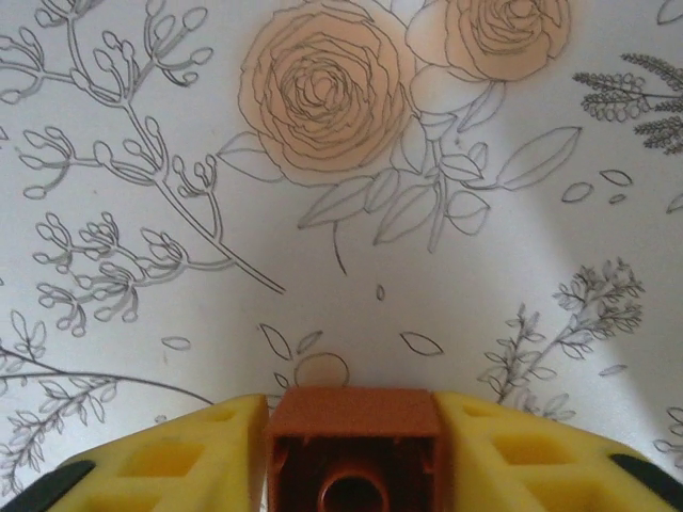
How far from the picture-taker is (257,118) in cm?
9.4

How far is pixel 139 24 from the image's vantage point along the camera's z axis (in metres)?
0.09

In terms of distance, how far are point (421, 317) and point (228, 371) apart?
47 mm

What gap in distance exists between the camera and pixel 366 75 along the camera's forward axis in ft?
0.30

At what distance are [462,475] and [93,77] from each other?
11.4 cm

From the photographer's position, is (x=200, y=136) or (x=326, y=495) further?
(x=200, y=136)

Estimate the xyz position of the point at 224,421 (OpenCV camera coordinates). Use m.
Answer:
(-0.022, 0.031, 0.077)

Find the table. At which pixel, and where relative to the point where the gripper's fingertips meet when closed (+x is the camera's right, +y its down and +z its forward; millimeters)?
(321,160), offset (-6, -57, 0)

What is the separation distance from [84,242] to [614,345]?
12.4 centimetres

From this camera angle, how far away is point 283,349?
0.10 m

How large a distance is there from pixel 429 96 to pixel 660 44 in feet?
0.16

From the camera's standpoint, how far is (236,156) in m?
0.10

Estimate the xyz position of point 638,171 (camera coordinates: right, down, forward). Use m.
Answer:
(0.063, -0.018, 0.088)

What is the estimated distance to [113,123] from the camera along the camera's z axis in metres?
0.10

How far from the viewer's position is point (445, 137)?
9.1 centimetres

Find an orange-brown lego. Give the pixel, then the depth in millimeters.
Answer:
(352, 432), 73 millimeters

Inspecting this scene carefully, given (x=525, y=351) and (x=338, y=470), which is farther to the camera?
(x=525, y=351)

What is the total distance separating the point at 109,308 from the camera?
10.0 cm
